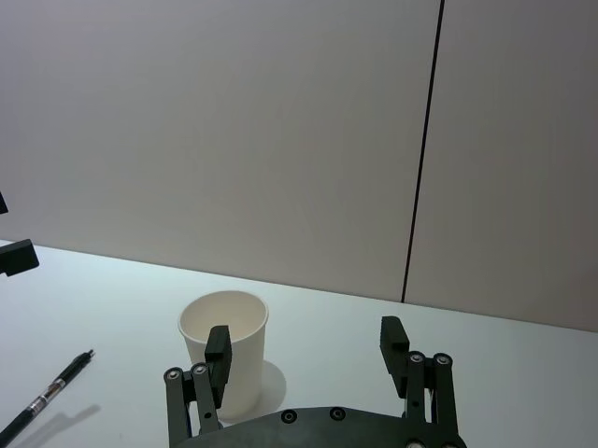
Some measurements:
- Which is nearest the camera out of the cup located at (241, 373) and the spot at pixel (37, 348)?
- the cup located at (241, 373)
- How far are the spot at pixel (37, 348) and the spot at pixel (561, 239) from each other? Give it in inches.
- 27.3 inches
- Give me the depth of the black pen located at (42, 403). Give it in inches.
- 15.6 inches
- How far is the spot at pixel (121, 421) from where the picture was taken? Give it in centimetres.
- 38.6 centimetres
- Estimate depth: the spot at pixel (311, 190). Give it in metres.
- 0.539 metres
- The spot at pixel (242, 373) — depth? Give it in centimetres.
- 36.3 centimetres
